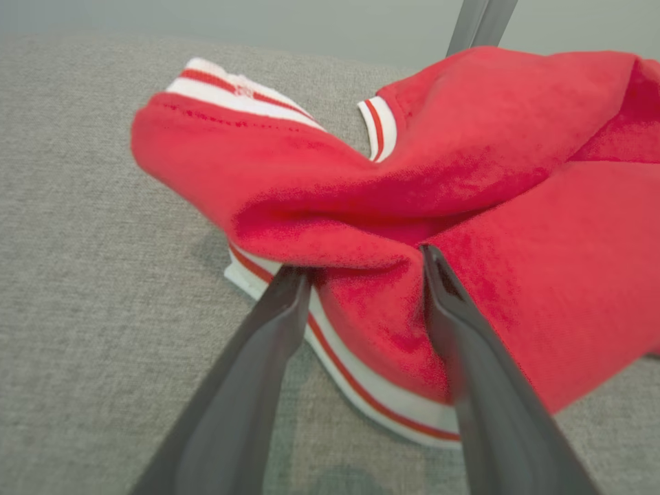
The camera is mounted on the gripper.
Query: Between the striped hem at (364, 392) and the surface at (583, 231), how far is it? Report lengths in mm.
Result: Roughly 98 millimetres in a straight line.
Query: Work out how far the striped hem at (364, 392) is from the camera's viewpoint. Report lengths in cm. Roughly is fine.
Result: The camera is 10 centimetres from the striped hem at (364, 392).
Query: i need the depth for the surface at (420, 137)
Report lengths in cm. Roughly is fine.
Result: I'd estimate 11 centimetres.
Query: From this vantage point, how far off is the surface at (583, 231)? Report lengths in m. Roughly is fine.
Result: The camera is 0.11 metres from the surface at (583, 231).
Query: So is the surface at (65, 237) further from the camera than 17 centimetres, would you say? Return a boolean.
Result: False
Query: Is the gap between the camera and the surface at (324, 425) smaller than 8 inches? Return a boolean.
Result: True
